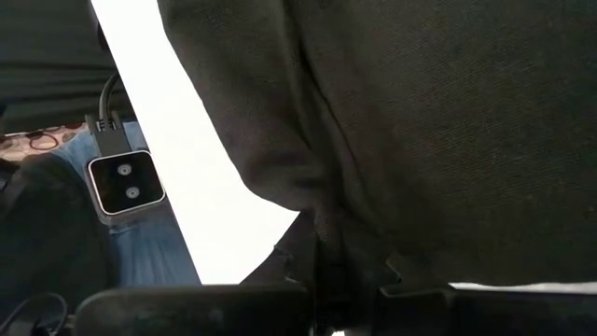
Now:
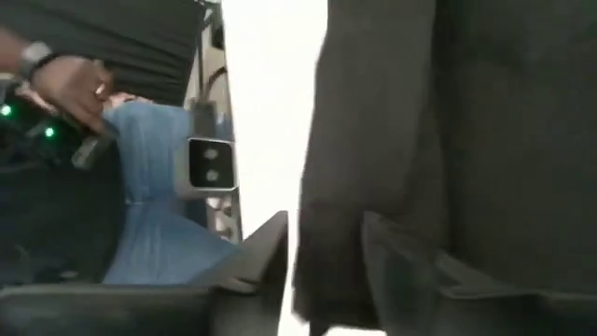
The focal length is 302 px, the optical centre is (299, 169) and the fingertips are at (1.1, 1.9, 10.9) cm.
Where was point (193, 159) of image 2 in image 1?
[110, 180]
